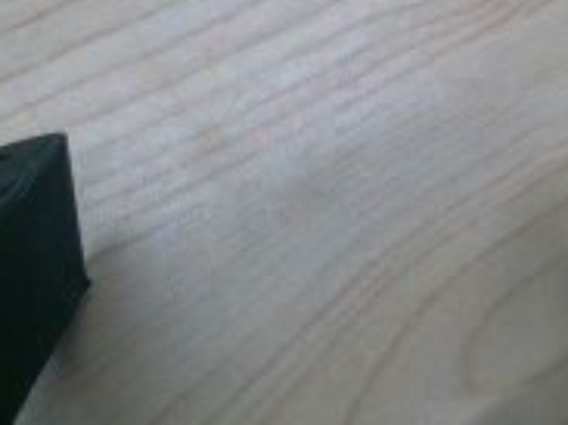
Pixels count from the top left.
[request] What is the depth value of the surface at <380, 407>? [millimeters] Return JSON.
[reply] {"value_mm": 95}
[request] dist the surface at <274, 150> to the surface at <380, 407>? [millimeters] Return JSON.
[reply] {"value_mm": 44}
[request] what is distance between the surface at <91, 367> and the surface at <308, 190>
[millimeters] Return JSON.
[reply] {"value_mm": 42}
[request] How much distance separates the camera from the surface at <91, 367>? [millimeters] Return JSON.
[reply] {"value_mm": 98}
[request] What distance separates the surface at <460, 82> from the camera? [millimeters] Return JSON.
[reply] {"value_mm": 116}
